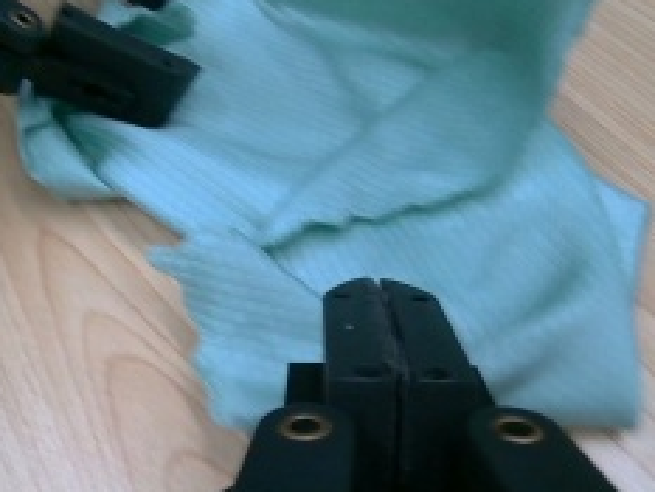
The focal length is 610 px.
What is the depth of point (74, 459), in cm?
13.8
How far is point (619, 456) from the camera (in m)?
0.134
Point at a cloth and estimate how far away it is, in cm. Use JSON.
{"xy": [406, 158], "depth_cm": 16.4}
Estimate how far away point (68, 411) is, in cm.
14.3
